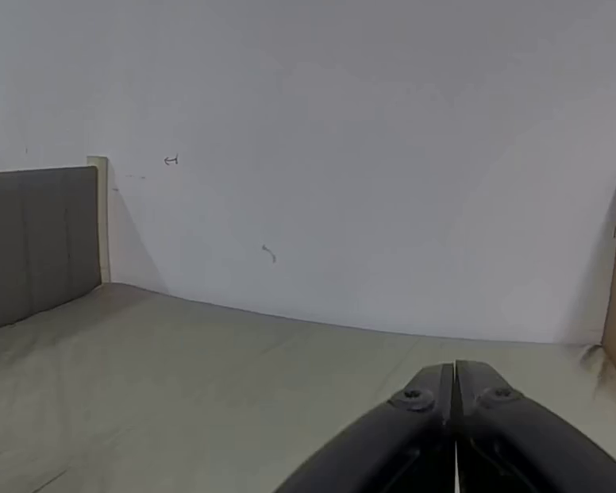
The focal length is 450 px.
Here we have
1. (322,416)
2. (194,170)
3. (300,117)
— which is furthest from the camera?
(194,170)

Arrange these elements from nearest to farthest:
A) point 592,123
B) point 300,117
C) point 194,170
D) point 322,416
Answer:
point 322,416
point 592,123
point 300,117
point 194,170

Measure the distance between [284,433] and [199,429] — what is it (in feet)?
0.474

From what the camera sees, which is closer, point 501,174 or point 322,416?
point 322,416

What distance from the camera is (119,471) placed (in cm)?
61.5

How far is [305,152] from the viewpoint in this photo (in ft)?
3.850

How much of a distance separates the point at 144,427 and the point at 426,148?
2.857 feet

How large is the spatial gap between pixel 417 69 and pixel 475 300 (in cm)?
61.5

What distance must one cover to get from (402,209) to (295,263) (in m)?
0.328

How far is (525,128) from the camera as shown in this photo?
38.56 inches

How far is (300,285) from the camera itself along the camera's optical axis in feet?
4.118

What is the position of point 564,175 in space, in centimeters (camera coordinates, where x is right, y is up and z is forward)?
(62.4, 16.6, 97.3)

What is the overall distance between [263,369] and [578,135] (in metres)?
0.925

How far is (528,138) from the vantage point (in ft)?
3.225

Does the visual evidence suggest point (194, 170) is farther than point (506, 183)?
Yes

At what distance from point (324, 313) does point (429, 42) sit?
77.1 centimetres

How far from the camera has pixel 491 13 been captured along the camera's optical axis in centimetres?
94.5

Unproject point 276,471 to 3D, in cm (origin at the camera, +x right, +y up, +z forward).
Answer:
(-6.7, -33.6, 64.6)

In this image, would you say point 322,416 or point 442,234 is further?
point 442,234

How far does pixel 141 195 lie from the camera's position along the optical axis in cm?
137.3

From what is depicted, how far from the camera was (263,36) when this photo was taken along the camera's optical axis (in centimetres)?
115.0

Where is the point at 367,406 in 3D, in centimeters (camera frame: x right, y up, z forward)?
(9.7, -30.0, 82.2)

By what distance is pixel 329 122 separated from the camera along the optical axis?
113.6cm
